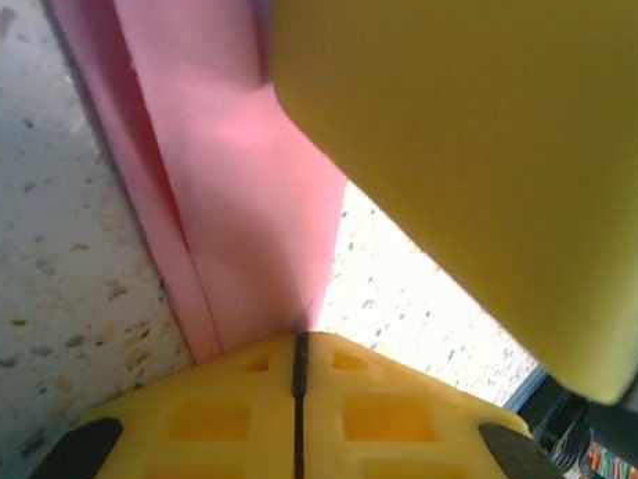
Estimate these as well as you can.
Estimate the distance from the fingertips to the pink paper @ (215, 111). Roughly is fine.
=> 0.05 m
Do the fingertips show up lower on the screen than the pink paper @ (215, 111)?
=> yes
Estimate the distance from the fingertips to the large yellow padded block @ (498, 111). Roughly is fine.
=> 0.07 m
